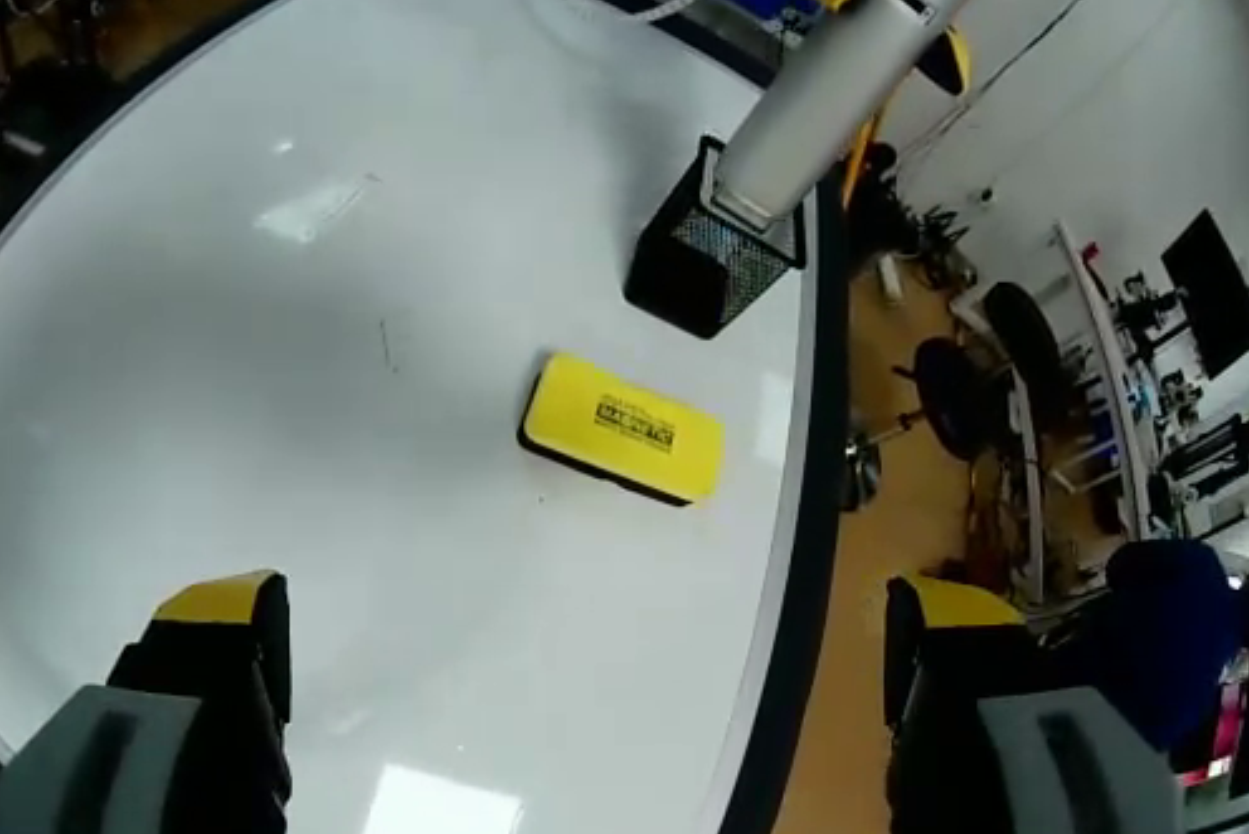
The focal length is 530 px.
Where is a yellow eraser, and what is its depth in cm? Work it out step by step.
Position in the image: (610, 429)
Opposite edges: (533, 395), (715, 468)
Span in pixels = sqrt((715 - 533)**2 + (468 - 395)**2) = 196 px
True span ~ 10.8 cm
Distance from the camera = focal length * true span / span in pixels = 530 * 10.8 / 196 = 29.2 cm
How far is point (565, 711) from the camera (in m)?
0.22
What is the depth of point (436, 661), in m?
0.21
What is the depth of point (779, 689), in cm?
26.2
